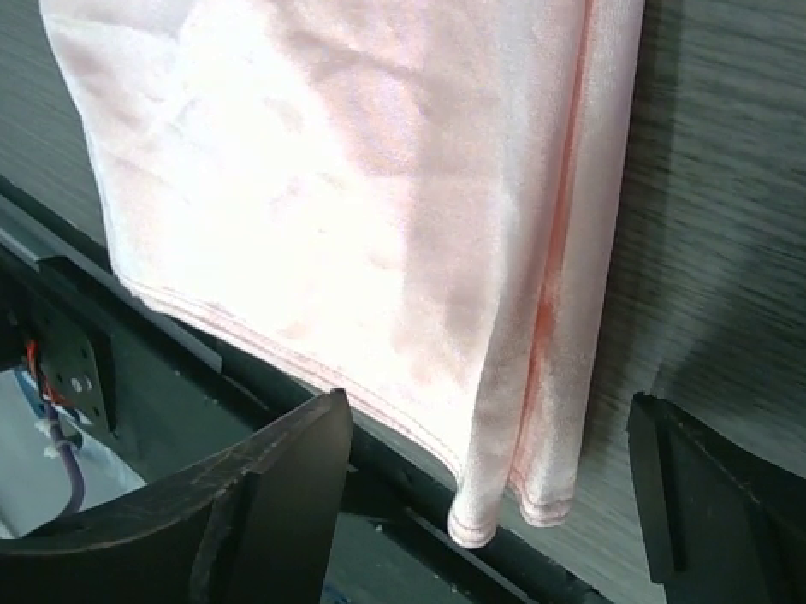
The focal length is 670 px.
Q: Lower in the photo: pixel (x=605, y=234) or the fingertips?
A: The fingertips are lower in the photo.
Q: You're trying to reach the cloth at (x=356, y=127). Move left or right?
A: Easy: left.
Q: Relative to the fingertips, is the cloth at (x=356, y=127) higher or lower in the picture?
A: The cloth at (x=356, y=127) is higher in the picture.
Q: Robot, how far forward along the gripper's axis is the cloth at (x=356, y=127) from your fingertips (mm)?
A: 78 mm.
